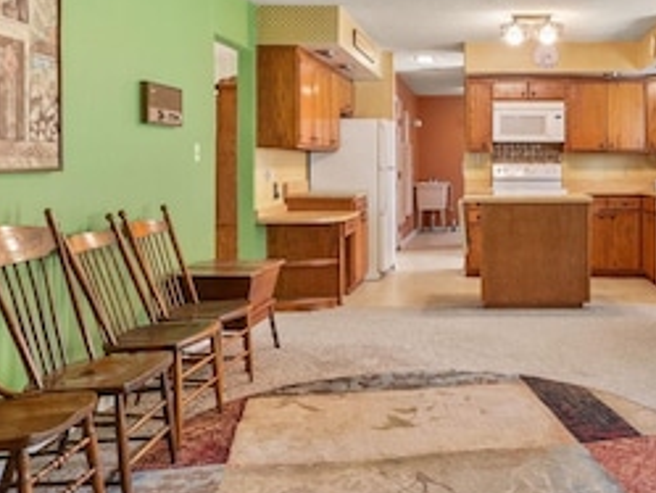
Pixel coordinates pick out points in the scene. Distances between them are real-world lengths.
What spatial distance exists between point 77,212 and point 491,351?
7.91ft

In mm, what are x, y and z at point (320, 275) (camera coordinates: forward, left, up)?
(5985, 7, -205)

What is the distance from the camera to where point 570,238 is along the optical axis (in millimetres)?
5438

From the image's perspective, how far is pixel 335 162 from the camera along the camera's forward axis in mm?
7328

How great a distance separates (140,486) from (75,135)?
157 centimetres

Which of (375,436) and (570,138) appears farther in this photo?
(570,138)

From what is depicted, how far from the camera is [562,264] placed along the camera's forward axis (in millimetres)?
5491

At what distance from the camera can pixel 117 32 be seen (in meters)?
3.87

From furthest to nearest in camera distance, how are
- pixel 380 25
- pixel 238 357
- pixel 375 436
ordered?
pixel 380 25 > pixel 238 357 > pixel 375 436

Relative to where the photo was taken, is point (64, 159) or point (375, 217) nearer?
point (64, 159)

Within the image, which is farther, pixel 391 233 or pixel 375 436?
pixel 391 233

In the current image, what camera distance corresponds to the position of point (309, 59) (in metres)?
6.32

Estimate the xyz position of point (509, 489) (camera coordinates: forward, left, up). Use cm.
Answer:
(261, -66, -85)

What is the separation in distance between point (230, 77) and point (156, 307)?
3448mm

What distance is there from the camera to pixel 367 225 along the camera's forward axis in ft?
23.5

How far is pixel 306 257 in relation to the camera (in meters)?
5.99

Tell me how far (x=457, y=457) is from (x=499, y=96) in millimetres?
5195

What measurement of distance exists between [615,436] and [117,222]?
247 cm

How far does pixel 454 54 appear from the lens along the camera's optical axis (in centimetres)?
826

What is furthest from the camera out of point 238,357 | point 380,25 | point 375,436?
point 380,25

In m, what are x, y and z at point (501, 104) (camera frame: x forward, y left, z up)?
(7.29, -1.82, 1.48)

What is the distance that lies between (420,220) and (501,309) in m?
6.54

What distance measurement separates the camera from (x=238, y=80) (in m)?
6.12
